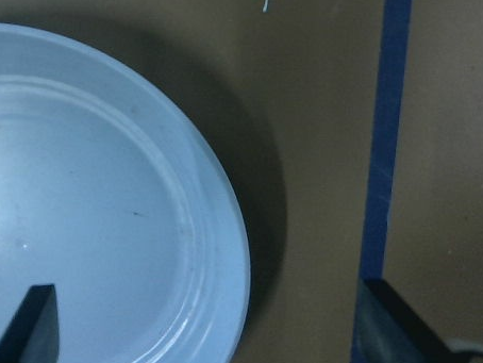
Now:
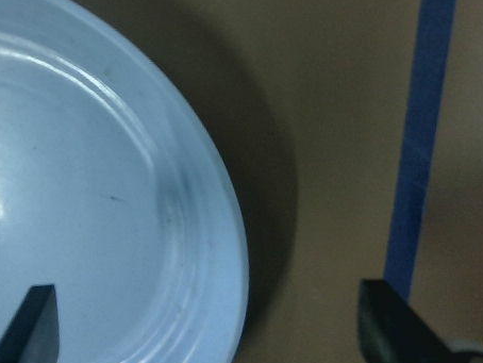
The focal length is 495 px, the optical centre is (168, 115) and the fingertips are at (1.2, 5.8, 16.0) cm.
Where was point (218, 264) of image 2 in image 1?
[224, 268]
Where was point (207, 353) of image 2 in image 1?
[215, 344]
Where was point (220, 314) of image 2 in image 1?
[226, 310]
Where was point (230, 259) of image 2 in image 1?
[234, 262]
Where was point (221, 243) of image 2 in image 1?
[227, 249]
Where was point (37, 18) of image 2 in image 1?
[78, 68]
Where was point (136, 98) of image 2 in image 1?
[157, 131]
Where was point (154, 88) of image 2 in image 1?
[173, 124]
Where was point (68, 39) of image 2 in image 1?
[103, 84]
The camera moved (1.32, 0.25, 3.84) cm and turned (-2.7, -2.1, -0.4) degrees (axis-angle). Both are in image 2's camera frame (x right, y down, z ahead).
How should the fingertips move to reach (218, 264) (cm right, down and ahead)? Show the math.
Match in image 1: (224, 268)
Lens distortion: small
With the camera's turn undone = (224, 268) rotated by (2.7, 2.1, 0.4) degrees = (241, 244)
Parallax in x = 241 - 218 = 23 px
Pixels from centre = 241 - 168 = 73 px
Depth = (focal length * move right - pixels from centre * move ahead) / parallax = (495 * 1.32 - 73 * 3.84) / 23 = (653.4 - 280.32) / 23 = 373.08 / 23 = 16.2 cm
Right of the camera = (x - centre x) * depth / focal length = (218 - 168) * 16.2 / 495 = 1.6 cm
Down from the camera = (y - centre y) * depth / focal length = (264 - 115) * 16.2 / 495 = 4.9 cm
From the fingertips = (right, down, depth) - fingertips = (1.6, 4.9, 16.2) - (1.2, 5.8, 16.0) = (0.4, -0.9, 0.2) cm
Between the fingers? yes
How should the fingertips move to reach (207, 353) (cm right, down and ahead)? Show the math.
Match in image 1: (215, 344)
Lens distortion: small
With the camera's turn undone = (215, 344) rotated by (2.7, 2.1, 0.4) degrees = (231, 317)
Parallax in y = 317 - 353 = -36 px
Pixels from centre = 317 - 115 = 202 px
Depth = (focal length * move down - pixels from centre * move ahead) / parallax = (495 * 0.25 - 202 * 3.84) / (-36) = (123.75 - 775.68) / (-36) = -651.93 / (-36) = 18.1 cm
Right of the camera = (x - centre x) * depth / focal length = (207 - 168) * 18.1 / 495 = 1.4 cm
Down from the camera = (y - centre y) * depth / focal length = (353 - 115) * 18.1 / 495 = 8.7 cm
From the fingertips = (right, down, depth) - fingertips = (1.4, 8.7, 18.1) - (1.2, 5.8, 16.0) = (0.2, 2.9, 2.1) cm
Between the fingers? no
